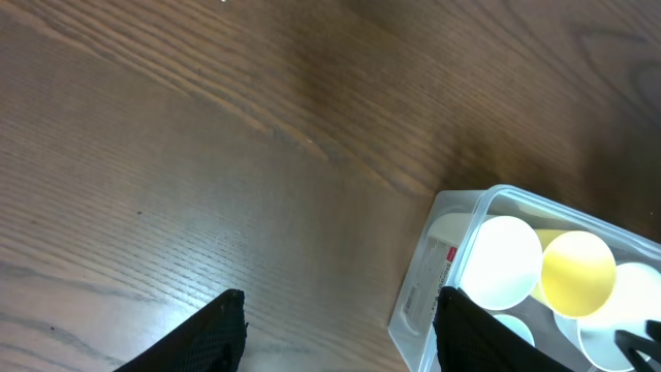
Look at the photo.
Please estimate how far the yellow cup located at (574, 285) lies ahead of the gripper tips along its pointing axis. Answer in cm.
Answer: 15.9 cm
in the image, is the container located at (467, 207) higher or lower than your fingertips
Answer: higher
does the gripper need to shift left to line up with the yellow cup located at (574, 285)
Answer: no
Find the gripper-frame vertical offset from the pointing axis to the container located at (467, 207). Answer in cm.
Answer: down 6.7 cm
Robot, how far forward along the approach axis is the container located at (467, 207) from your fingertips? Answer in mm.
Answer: 176 mm
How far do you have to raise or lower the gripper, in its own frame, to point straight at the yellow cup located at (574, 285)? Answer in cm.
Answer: down 13.9 cm
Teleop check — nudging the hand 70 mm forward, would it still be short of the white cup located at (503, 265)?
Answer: yes
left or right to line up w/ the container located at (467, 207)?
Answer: right
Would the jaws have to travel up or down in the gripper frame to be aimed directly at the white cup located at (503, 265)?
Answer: down
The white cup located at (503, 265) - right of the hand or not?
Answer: yes
